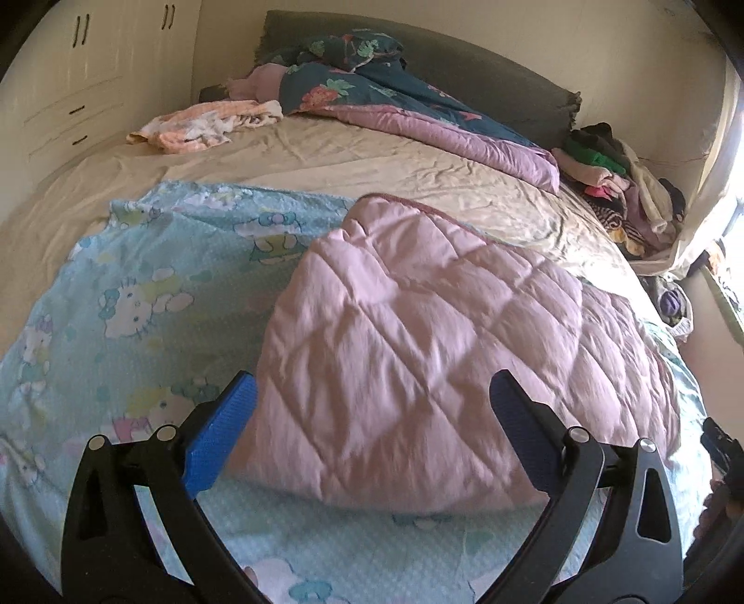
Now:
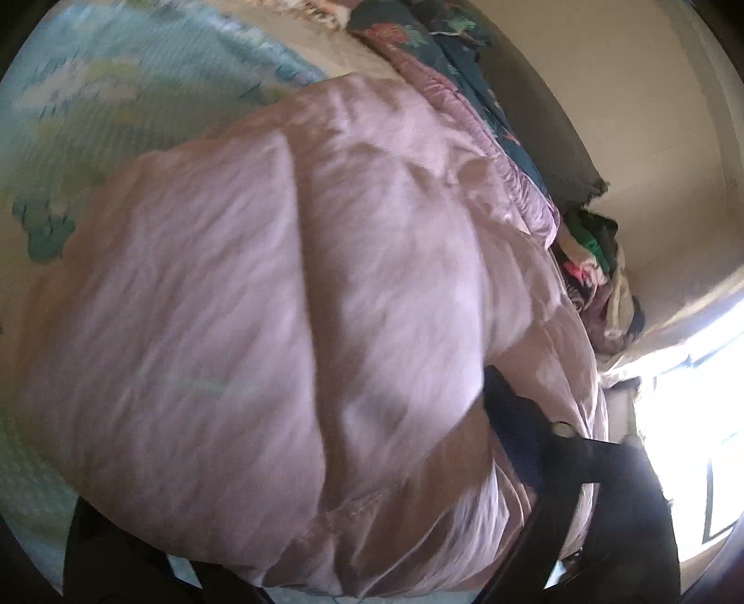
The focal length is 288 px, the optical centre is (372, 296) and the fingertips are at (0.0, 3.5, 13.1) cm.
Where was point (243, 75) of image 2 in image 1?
[241, 240]
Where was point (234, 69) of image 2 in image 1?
[233, 241]
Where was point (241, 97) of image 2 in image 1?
[250, 259]
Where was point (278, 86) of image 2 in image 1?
[266, 235]
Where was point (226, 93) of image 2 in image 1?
[240, 263]
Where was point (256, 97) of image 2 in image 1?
[259, 255]
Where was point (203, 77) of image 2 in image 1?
[220, 259]
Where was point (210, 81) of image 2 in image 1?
[225, 259]
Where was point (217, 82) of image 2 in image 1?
[230, 257]
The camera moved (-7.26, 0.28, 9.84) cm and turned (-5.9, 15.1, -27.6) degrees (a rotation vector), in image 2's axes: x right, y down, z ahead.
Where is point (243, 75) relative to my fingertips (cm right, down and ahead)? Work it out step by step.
In image 1: (241, 240)
Lens distortion: too large to triangulate
Depth: about 17.1 cm
Right of the camera: about -10.9 cm
Down from the camera: about -18.8 cm
Offset = (right, down, depth) - fingertips = (-10.9, -18.8, 17.1) - (0.0, 3.5, 13.1) = (-10.9, -22.3, 4.0) cm
Is that point where the fingertips would close? no
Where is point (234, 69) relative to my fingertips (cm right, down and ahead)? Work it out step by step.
In image 1: (233, 241)
Lens distortion: too large to triangulate
Depth: about 16.3 cm
Right of the camera: about -11.6 cm
Down from the camera: about -19.0 cm
Offset = (right, down, depth) - fingertips = (-11.6, -19.0, 16.3) - (0.0, 3.5, 13.1) = (-11.6, -22.5, 3.2) cm
Is that point where the fingertips would close? no
